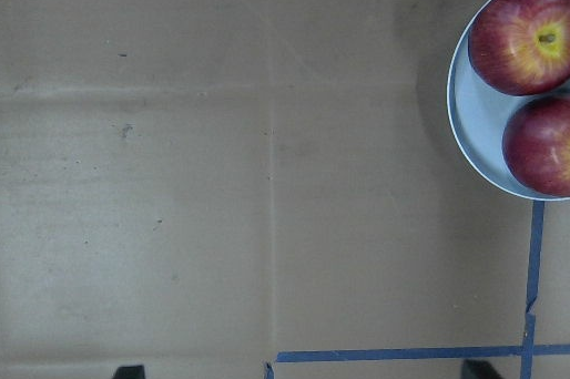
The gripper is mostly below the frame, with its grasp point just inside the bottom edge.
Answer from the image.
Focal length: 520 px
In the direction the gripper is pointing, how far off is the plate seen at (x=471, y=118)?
27.5 cm.

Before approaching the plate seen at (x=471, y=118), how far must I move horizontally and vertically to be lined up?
15.8 cm right and 9.0 cm up.

